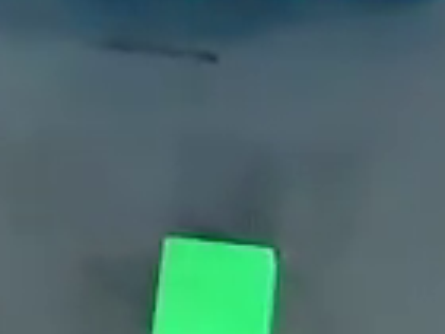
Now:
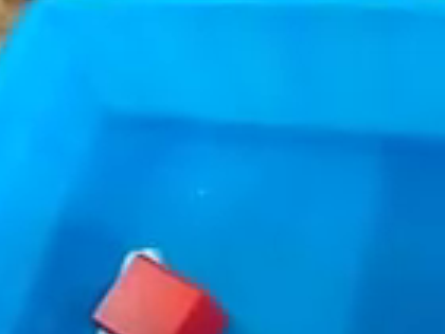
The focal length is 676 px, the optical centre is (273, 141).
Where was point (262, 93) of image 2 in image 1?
out of view
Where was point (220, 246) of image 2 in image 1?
out of view
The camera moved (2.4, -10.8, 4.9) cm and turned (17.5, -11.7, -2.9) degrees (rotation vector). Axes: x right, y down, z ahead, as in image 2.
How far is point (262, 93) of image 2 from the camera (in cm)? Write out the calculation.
Same point in image 1: out of view, so can't triangulate
Depth by eye ≈ 26.5 cm
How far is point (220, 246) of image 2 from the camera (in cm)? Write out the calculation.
Same point in image 1: out of view, so can't triangulate
Depth by eye ≈ 25.2 cm
